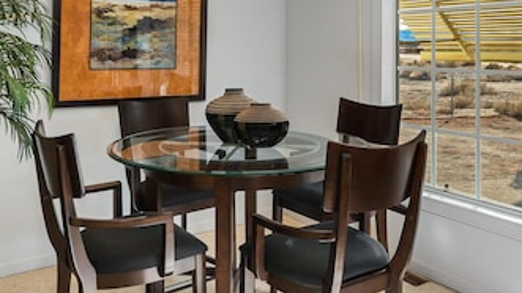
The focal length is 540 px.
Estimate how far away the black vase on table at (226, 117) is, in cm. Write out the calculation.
Edges: (228, 88), (228, 143)
True span ~ 26.5 cm
Span in the image = 143 - 88 = 55 px
Depth = focal length * true span / span in the image = 540 * 26.5 / 55 = 260.2 cm
